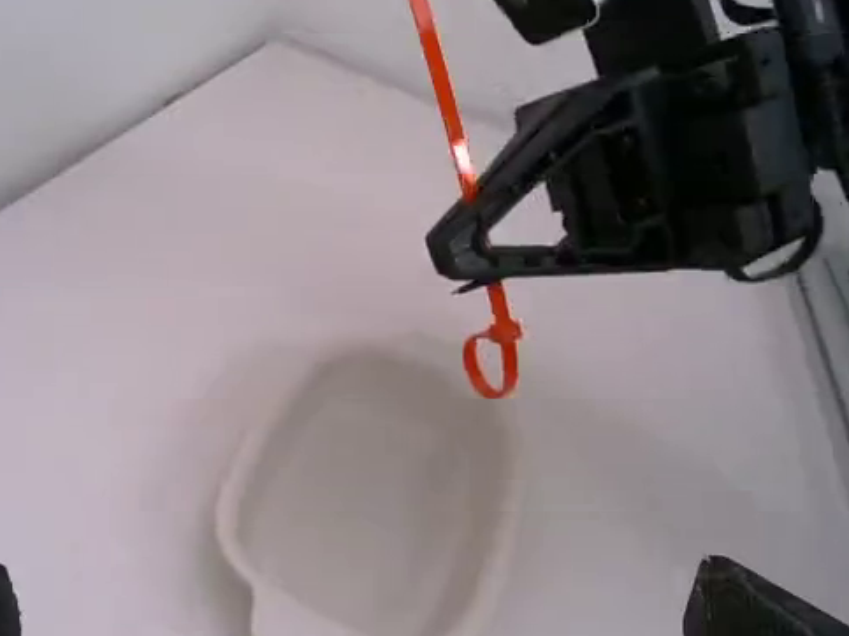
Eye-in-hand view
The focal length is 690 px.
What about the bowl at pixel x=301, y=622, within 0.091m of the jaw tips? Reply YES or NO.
NO
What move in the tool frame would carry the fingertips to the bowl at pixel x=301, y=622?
0.022m to the left, then 0.165m down, then 0.145m forward
